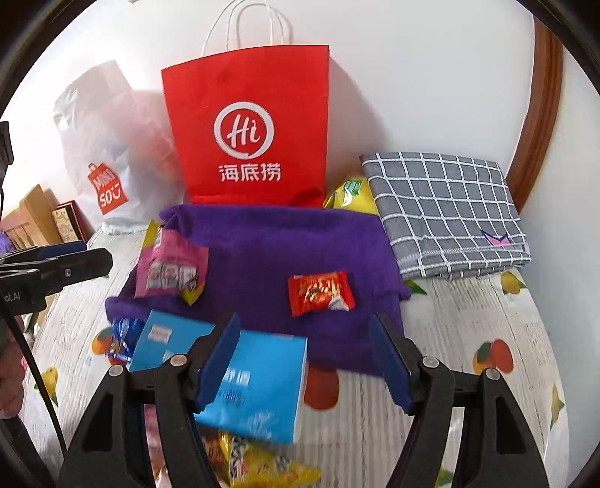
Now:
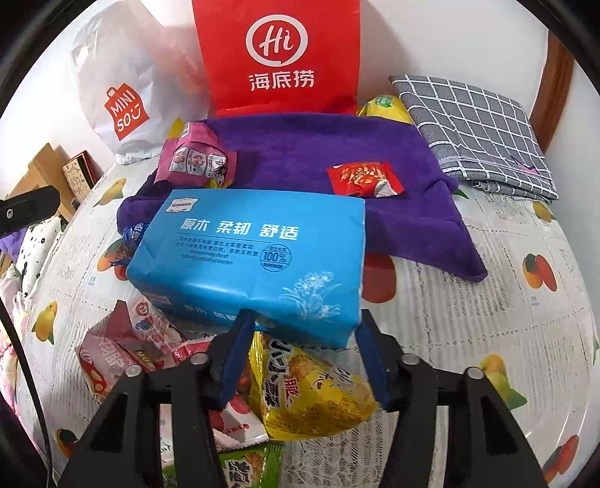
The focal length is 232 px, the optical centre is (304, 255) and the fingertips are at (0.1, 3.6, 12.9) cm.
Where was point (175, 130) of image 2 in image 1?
[149, 237]
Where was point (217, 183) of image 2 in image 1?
[190, 290]
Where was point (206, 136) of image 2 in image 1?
[177, 247]
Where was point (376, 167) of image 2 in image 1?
[331, 281]
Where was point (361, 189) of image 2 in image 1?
[315, 306]
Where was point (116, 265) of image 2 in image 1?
[109, 356]
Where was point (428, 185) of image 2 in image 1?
[381, 294]
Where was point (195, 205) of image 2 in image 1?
[171, 337]
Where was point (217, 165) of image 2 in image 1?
[188, 278]
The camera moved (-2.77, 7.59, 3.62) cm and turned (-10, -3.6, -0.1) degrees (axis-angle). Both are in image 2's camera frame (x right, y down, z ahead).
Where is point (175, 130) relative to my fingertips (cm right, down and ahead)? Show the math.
In image 1: (149, 237)
Lens distortion: too large to triangulate
Estimated depth ≈ 20.1 cm
Right of the camera ≈ -14.4 cm
Down from the camera ≈ -13.9 cm
From the fingertips = (right, down, depth) - fingertips = (-14.4, -13.9, 20.1) - (0.1, 3.6, 12.9) = (-14.5, -17.5, 7.2) cm
Between the fingers? no
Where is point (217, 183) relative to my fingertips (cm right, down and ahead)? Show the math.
In image 1: (190, 290)
Lens distortion: too large to triangulate
Estimated depth ≈ 22.6 cm
Right of the camera ≈ -9.3 cm
Down from the camera ≈ -7.6 cm
From the fingertips = (right, down, depth) - fingertips = (-9.3, -7.6, 22.6) - (0.1, 3.6, 12.9) = (-9.4, -11.2, 9.7) cm
Between the fingers? no
